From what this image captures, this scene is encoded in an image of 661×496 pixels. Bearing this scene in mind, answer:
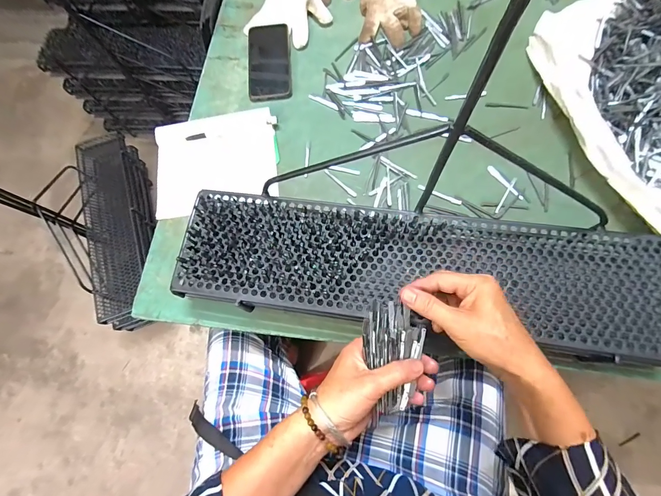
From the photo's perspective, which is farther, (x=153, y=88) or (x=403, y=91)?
(x=153, y=88)

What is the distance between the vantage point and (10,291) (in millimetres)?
1150

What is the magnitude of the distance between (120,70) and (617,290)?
1.350 m

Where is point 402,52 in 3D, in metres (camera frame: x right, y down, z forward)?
(0.131, -0.355, 0.583)

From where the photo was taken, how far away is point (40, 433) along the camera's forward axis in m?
1.041

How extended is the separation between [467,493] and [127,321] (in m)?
0.974

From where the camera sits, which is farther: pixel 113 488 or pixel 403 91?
pixel 113 488

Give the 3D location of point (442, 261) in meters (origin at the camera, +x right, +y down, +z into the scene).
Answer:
(0.136, 0.017, 0.391)

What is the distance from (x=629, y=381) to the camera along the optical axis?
94.4cm

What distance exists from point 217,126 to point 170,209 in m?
0.161

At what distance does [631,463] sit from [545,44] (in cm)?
112.6

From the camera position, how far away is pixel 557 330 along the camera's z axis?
358 millimetres

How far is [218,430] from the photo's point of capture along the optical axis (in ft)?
1.467

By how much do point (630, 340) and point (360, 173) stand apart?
39.0 centimetres

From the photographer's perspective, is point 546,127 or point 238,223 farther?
point 546,127

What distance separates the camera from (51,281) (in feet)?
3.780

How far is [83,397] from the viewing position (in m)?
1.057

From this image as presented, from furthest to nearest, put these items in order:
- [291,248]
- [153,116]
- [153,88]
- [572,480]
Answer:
[153,116]
[153,88]
[291,248]
[572,480]

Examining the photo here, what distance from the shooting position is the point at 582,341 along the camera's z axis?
0.355 meters

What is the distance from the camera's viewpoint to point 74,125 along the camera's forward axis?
4.491ft

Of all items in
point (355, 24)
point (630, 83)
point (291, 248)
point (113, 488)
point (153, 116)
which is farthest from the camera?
point (153, 116)

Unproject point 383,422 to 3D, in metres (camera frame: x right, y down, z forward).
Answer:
(0.074, 0.245, 0.450)

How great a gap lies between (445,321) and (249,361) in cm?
33.1
